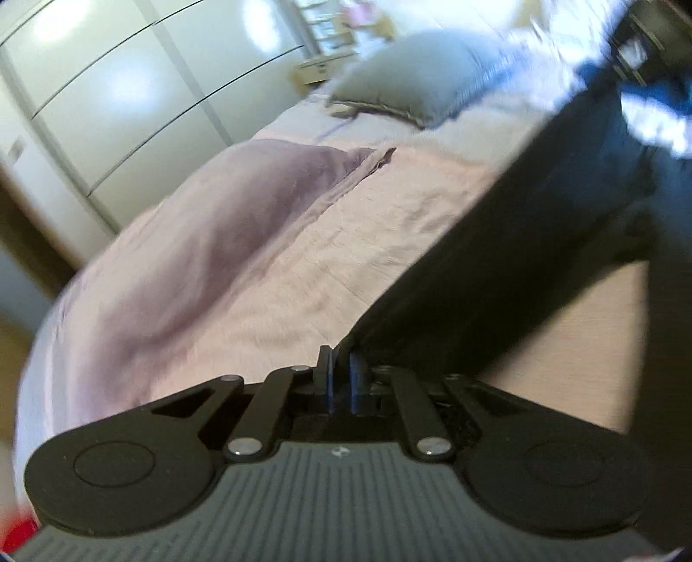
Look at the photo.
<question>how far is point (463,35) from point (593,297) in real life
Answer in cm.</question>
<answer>approximately 70.2 cm</answer>
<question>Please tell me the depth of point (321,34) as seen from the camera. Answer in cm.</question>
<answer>approximately 150.4 cm</answer>
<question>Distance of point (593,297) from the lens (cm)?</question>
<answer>approximately 22.7 cm</answer>
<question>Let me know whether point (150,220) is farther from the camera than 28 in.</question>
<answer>nope</answer>
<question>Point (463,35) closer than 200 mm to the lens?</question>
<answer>nope</answer>
